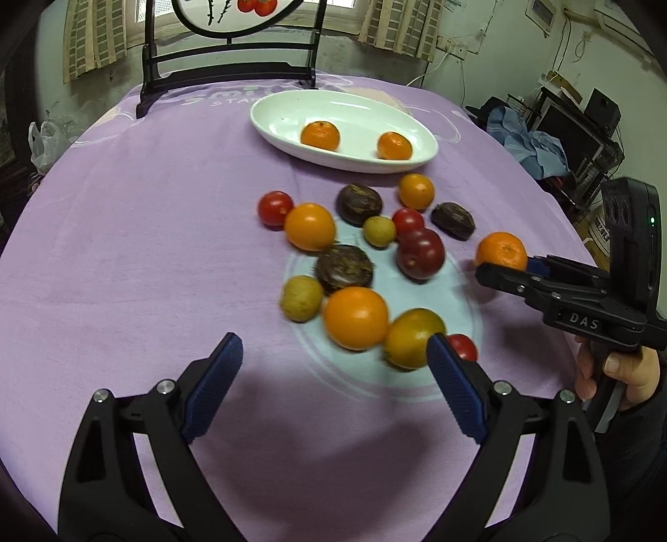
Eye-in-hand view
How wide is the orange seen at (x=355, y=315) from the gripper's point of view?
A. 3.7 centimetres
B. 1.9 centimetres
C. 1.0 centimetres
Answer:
A
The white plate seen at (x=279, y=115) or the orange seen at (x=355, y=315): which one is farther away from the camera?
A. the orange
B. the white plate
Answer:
B
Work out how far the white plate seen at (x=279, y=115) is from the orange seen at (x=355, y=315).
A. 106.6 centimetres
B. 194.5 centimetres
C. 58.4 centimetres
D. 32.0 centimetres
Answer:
D
